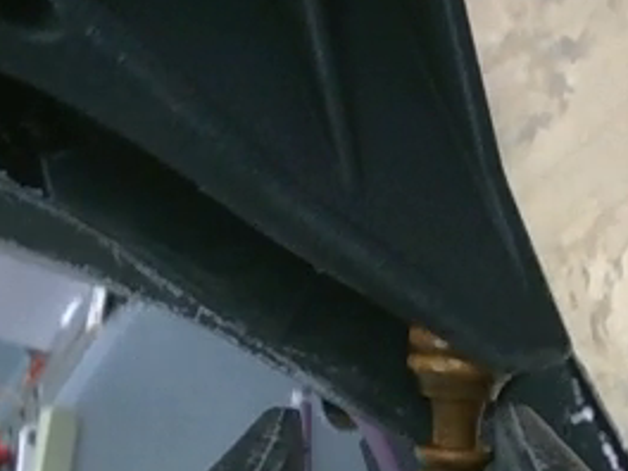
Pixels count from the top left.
From the camera's viewpoint, the closer of the surface at (179, 120) and the surface at (384, 355) is the surface at (179, 120).
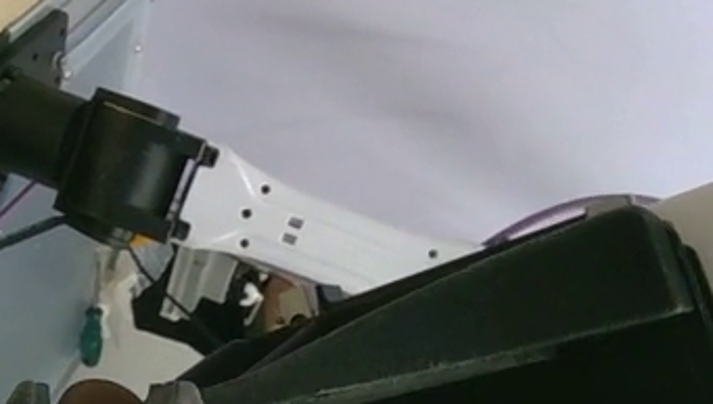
From the camera's viewpoint, the closer of the surface at (283, 204) and the surface at (256, 141) is the surface at (283, 204).
